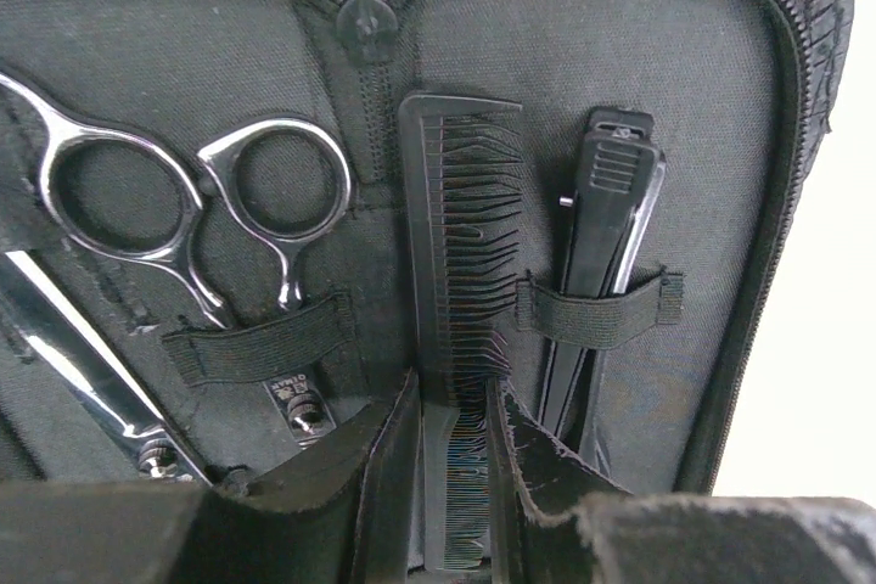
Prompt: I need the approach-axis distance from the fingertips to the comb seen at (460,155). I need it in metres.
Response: 0.016

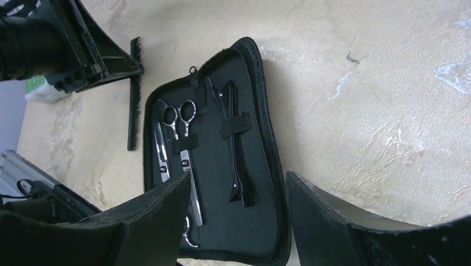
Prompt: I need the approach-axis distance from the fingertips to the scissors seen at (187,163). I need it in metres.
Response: 0.088

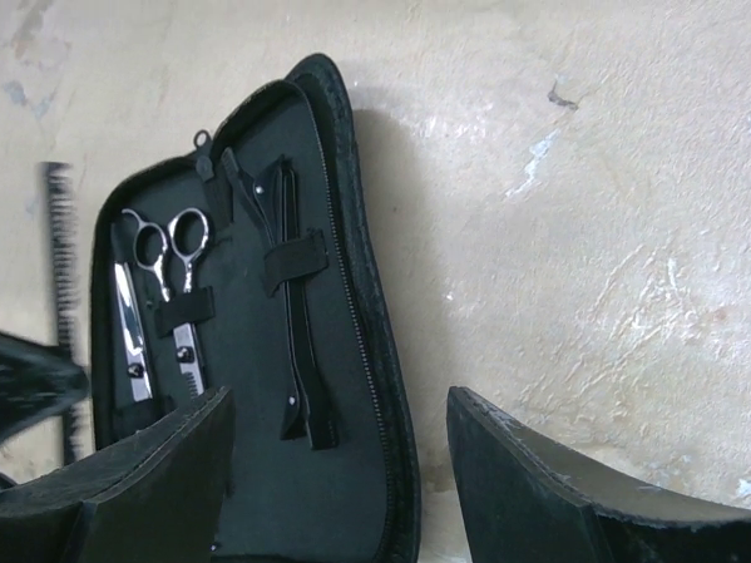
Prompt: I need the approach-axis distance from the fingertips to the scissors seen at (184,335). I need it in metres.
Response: 0.095

